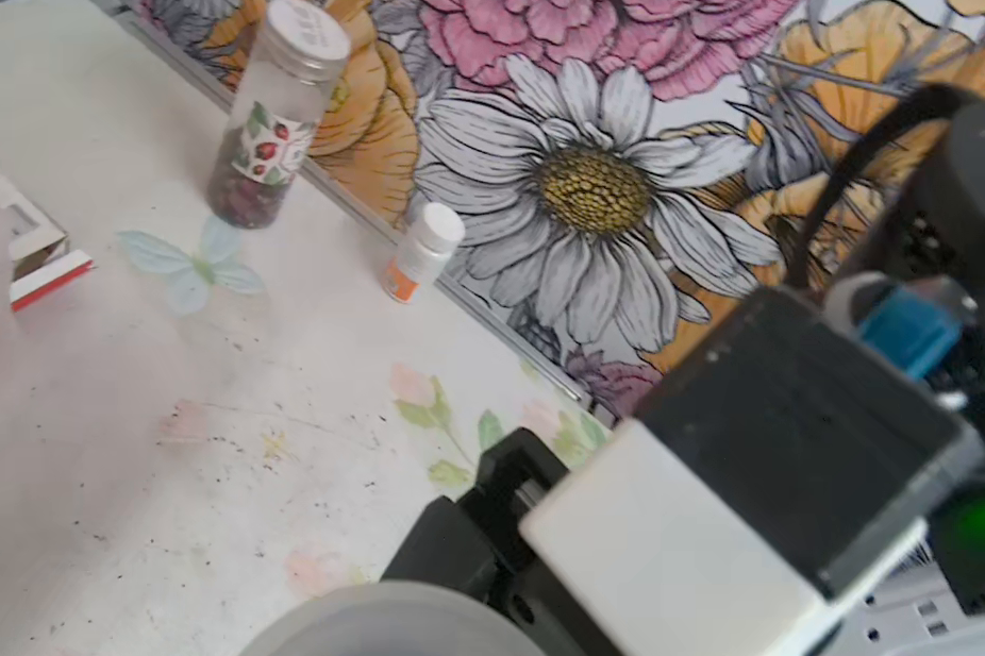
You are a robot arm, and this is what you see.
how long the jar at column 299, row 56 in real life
~17.5 cm
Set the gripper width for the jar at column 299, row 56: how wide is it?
~6.4 cm
